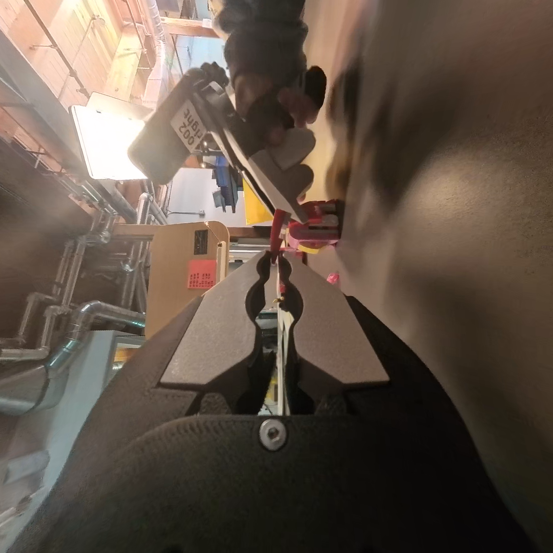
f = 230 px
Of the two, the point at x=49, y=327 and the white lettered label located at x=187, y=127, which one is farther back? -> the point at x=49, y=327
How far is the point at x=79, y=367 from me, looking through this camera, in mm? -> 2578 mm
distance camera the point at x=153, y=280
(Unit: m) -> 0.651 m
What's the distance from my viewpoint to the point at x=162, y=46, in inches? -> 184.5 in
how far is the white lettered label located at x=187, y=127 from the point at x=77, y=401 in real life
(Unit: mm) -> 3382 mm
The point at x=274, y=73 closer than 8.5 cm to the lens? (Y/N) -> N
